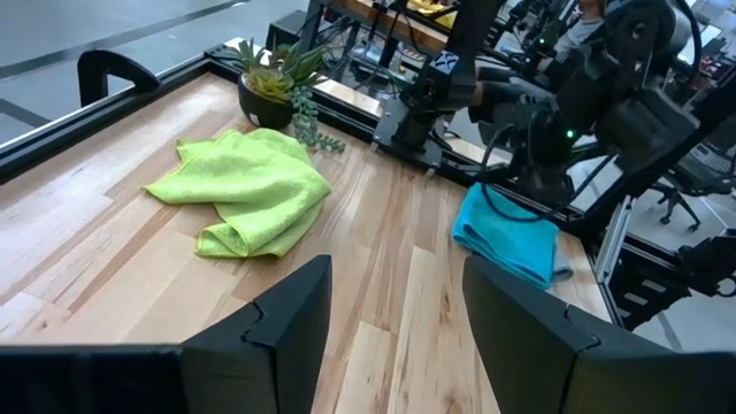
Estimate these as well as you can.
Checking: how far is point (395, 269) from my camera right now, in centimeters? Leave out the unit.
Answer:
45.6
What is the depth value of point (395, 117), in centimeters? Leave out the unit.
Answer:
69.6
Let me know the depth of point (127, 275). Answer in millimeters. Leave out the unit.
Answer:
329
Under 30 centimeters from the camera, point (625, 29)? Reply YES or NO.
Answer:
NO
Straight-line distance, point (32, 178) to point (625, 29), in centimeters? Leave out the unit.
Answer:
60.8
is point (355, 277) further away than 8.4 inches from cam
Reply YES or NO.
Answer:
YES
